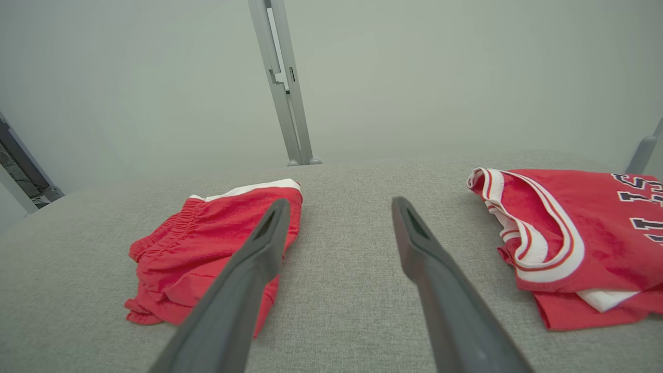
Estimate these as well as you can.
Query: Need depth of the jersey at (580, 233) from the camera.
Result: Close to 210 mm.
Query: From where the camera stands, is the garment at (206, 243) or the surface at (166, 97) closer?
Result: Pretty sure it's the garment at (206, 243).
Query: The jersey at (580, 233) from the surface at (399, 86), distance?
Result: Close to 524 mm.
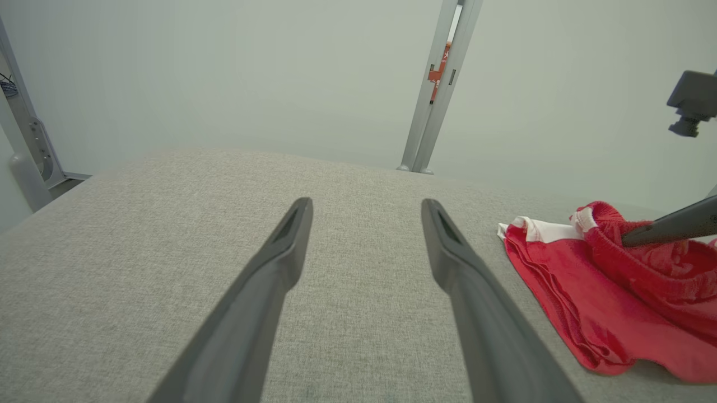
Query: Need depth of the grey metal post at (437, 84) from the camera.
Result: Close to 649 mm.
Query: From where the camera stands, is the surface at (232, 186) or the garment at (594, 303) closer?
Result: Pretty sure it's the garment at (594, 303).
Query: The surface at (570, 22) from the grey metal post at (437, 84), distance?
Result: Close to 306 mm.
